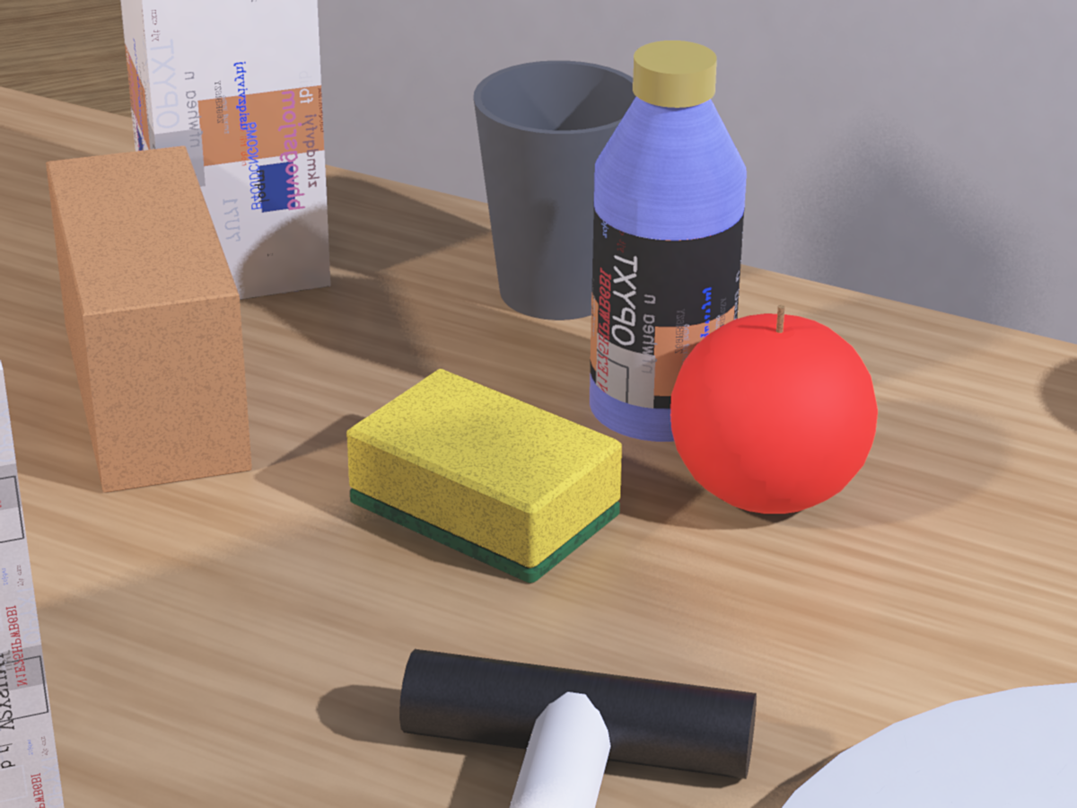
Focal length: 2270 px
Input: the cup @ (547, 177) further than 200 centimetres from cam
Yes or no?
Output: No
Input: Identify whichever of the hammer @ (575, 722) and the bottle @ (662, 238) lies farther from the camera.
Output: The bottle
Input: Using depth, how far is point (374, 281) from the bottle @ (662, 238)?
Output: 19.1 centimetres
Input: I want to know how far point (640, 65) is from the camera.
Output: 81.4 centimetres
